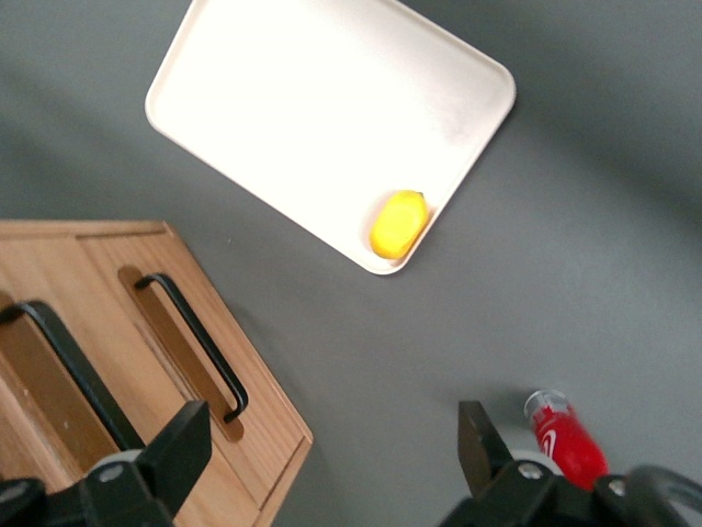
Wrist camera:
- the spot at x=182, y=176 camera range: 539 millimeters
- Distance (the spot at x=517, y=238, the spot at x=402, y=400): 239 millimeters
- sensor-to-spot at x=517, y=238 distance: 478 millimeters
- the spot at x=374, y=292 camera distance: 515 millimeters
